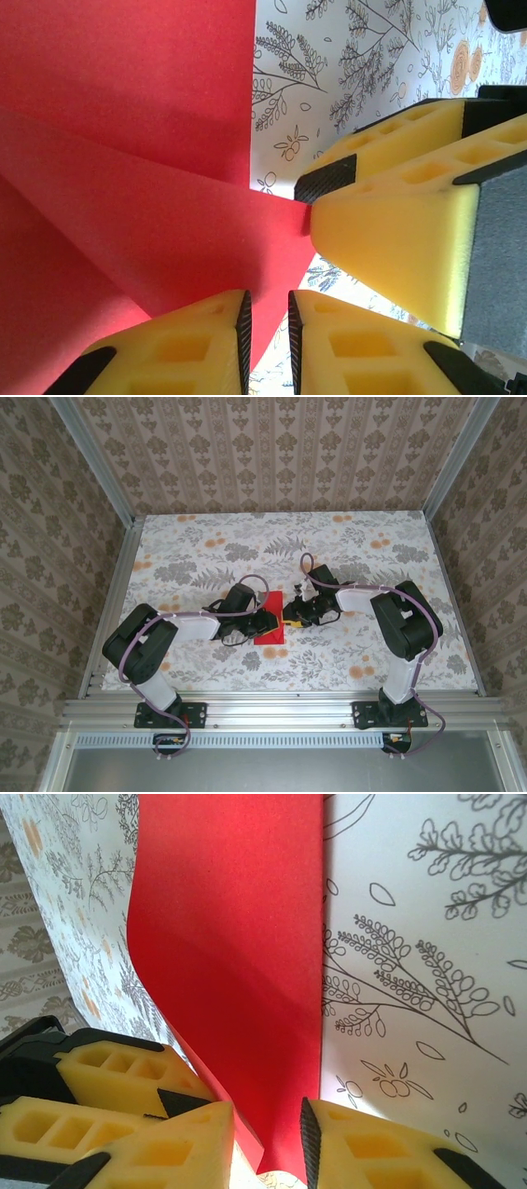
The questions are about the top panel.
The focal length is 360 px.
How much space is there between your fingertips and the sheet near [111, 69]? Roughly is fine. Answer in a sentence.
Distance from the claw tips to the sheet near [111, 69] is estimated at 7 cm.

